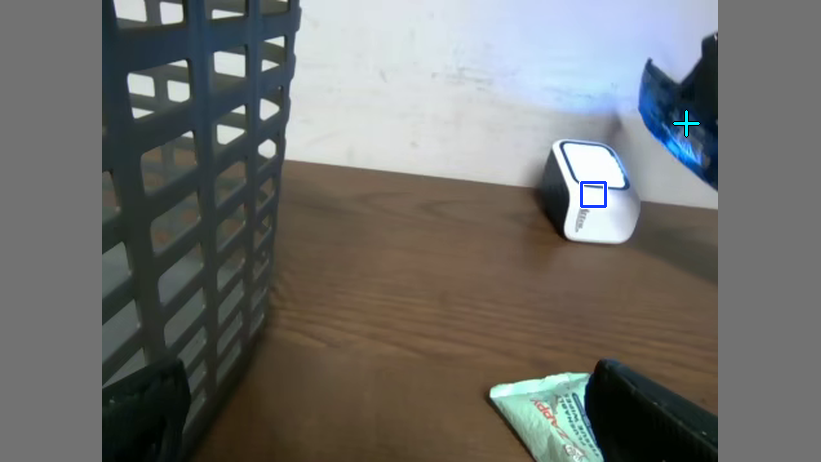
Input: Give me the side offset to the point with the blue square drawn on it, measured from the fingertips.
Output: For the point with the blue square drawn on it: 23.5 cm to the right.
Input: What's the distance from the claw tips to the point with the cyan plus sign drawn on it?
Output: About 41.5 cm.
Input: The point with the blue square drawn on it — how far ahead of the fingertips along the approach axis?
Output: Roughly 37.0 cm ahead of the tips.
